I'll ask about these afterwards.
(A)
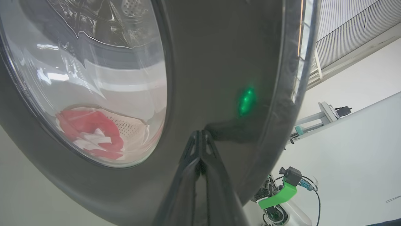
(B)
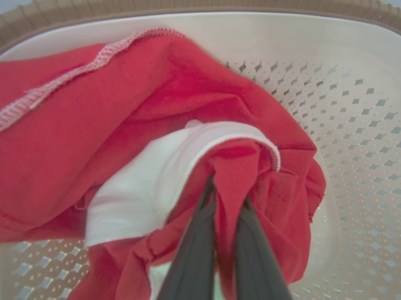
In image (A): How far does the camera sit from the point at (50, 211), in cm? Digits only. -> 42.6
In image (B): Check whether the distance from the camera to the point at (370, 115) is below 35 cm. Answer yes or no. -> Yes
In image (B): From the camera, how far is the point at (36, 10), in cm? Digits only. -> 11.6
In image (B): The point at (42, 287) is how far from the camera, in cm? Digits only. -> 16.4
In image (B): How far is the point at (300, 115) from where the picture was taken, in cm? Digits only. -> 19.2
